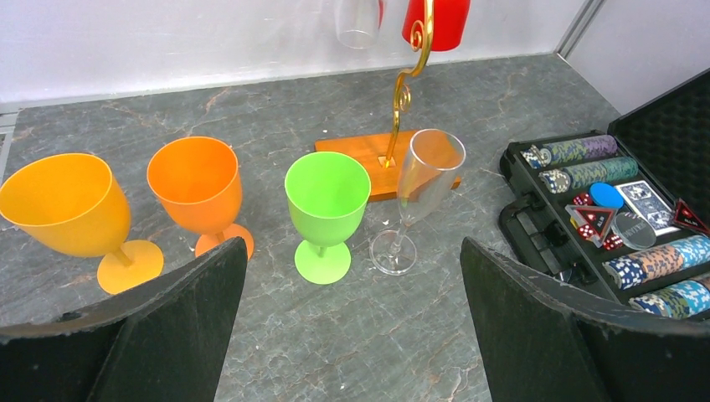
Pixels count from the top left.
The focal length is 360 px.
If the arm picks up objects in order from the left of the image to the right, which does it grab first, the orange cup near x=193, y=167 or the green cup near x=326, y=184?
the orange cup

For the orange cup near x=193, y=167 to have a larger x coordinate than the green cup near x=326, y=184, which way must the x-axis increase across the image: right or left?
left

